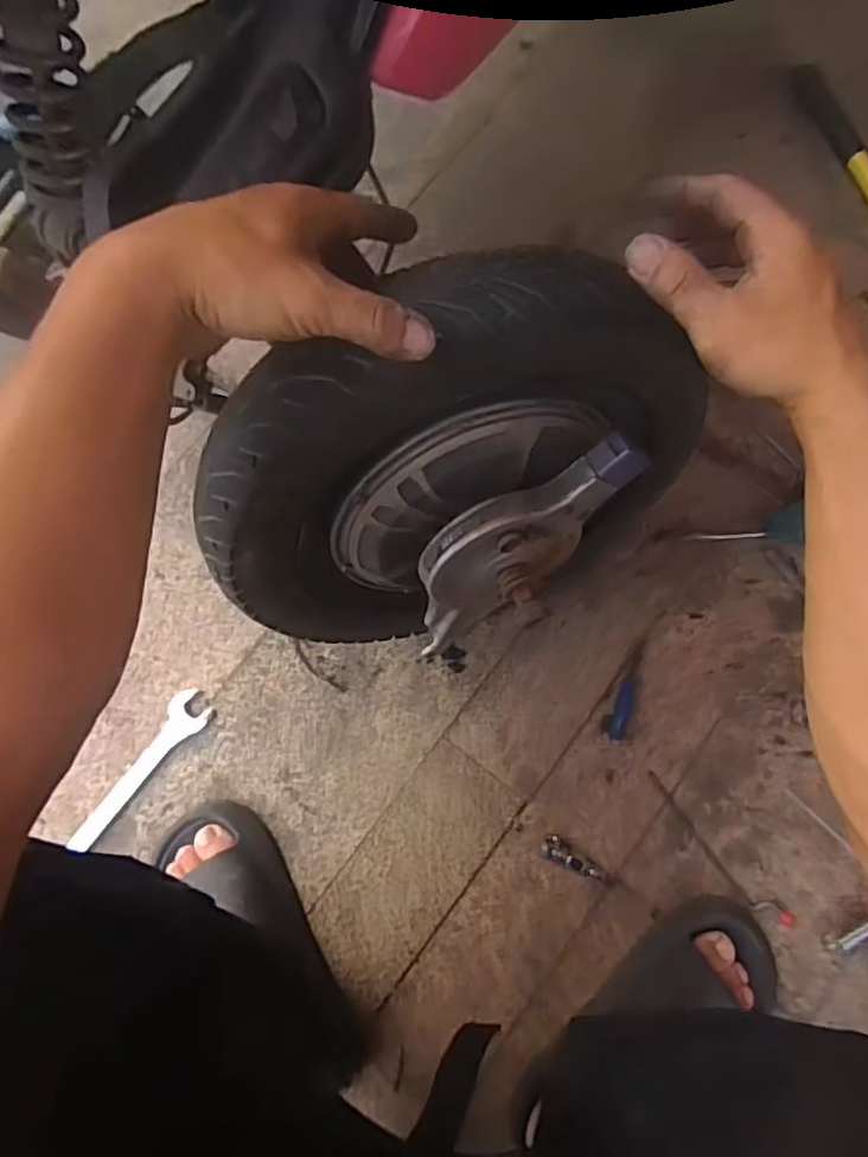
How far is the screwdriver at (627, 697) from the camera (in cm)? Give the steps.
Opposite edges: (644, 640), (611, 740)
Physical size parallel to the image plane ≈ 10.0 cm
Apparent size = sqrt((644 - 611)^2 + (740 - 640)^2) = 105 px
Focal length ≈ 670 px
Depth = focal length * physical size / apparent size = 670 * 10.0 / 105 = 63.8 cm
